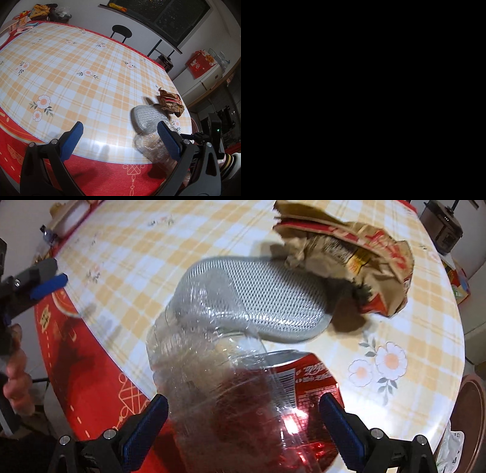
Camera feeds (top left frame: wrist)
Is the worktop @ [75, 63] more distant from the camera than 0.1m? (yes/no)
yes
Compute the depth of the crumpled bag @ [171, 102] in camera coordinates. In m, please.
0.276m
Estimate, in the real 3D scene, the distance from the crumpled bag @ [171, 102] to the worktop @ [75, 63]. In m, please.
0.347m
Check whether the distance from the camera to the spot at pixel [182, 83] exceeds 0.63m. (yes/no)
yes
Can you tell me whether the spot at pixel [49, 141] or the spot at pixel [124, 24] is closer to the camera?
the spot at pixel [49, 141]
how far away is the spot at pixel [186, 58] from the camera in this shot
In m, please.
1.400m
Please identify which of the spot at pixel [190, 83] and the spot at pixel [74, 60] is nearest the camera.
the spot at pixel [74, 60]
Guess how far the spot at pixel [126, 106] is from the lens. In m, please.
0.274m
